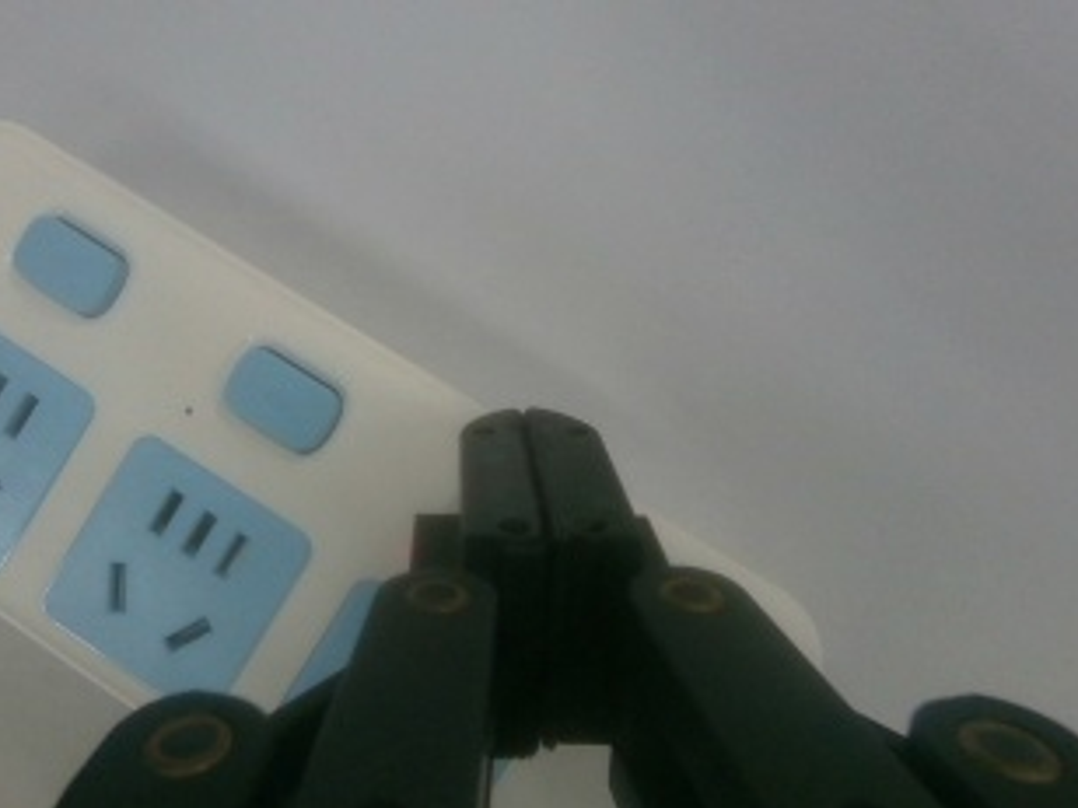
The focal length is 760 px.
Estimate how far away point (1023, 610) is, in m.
0.138
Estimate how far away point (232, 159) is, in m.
0.152
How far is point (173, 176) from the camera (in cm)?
15.2
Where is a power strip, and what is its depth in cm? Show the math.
Location: (152, 456)
Edges: (18, 624), (239, 259)
Size in the image = sqrt((239 - 18)^2 + (624 - 259)^2) = 427 px
Real size: about 6.9 cm
Depth = focal length * real size / size in the image = 760 * 6.9 / 427 = 12.3 cm
